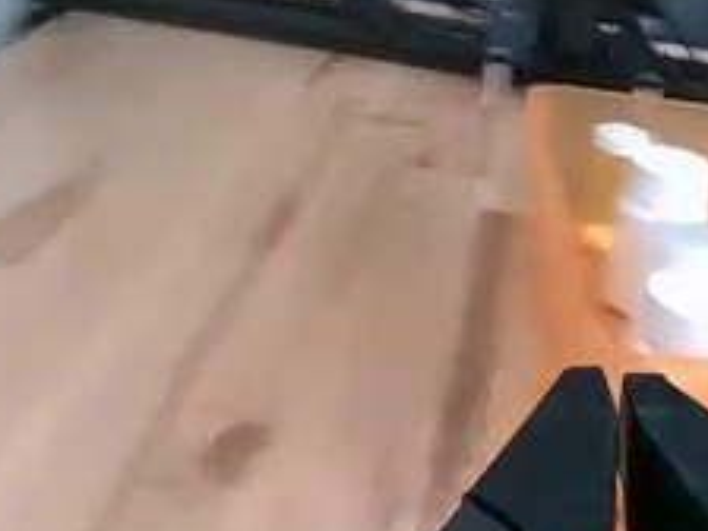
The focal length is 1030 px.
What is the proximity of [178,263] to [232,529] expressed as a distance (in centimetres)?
16.5

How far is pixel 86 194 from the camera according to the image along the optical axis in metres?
0.511

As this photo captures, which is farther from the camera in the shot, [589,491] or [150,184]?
[150,184]

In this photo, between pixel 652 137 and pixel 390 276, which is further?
pixel 652 137

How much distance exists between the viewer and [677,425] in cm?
8.6

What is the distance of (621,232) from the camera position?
1.425 feet

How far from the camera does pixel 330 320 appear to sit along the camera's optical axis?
429 millimetres

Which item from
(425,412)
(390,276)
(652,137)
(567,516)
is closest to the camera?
(567,516)

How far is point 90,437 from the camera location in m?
0.356

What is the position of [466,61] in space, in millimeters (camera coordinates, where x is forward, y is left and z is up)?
(730, -82, 147)

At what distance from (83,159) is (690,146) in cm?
31.4

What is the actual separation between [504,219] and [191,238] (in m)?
0.157

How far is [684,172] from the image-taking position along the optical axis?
42.4cm

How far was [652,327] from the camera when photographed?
1.097 ft

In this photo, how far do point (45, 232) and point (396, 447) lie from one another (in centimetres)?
20.3

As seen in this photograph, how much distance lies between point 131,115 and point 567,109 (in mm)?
249

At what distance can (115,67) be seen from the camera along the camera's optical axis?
2.204 ft

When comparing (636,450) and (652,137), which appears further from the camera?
(652,137)

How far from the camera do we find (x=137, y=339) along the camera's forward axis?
40.8 centimetres

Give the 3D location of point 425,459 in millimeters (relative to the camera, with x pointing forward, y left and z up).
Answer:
(355, -26, -67)

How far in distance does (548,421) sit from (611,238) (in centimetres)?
37.4

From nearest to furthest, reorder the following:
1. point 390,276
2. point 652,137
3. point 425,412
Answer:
point 425,412 → point 390,276 → point 652,137

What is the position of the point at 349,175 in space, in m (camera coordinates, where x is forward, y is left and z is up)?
(0.558, 0.000, 0.049)
